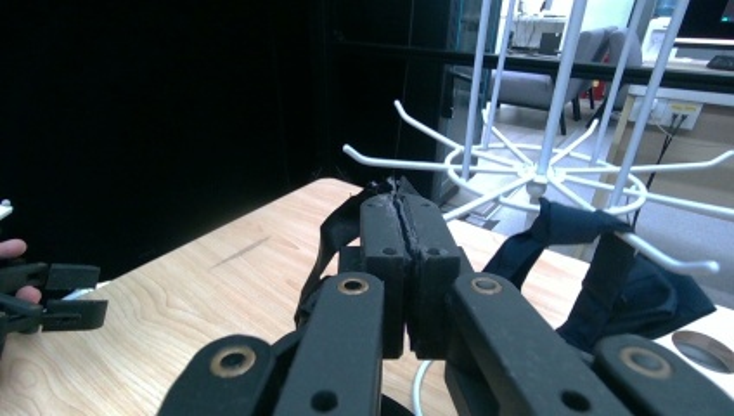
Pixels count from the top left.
the depth at pixel column 435, row 397 (cm)? A rough figure will do. Say it as you would aloud.
Thirty-one centimetres

Checking: how far is pixel column 459, row 19 from my camera right now (cm)? A rough figure will do. Say it as you would aloud.
One hundred thirty-one centimetres

Distance of pixel column 123, row 297 from the lens (cm)? A rough figure will do. Say it as you would aloud.
Forty-one centimetres

So how far away from us is pixel column 627, row 132 in this picture (cm)? A rough figure will do. Say it as you would aloud.
One hundred twenty-three centimetres

Is it more than 180 centimetres from the camera to pixel column 115, row 65? Reply YES or NO.
NO

From the camera's viewpoint, is pixel column 32, row 163 closer in than pixel column 25, row 394? Reply YES or NO.
NO

Pixel column 435, row 397 from pixel column 123, row 297, distance (cm)? A rough figure will do. Say it as you would aloud.
Thirty-four centimetres

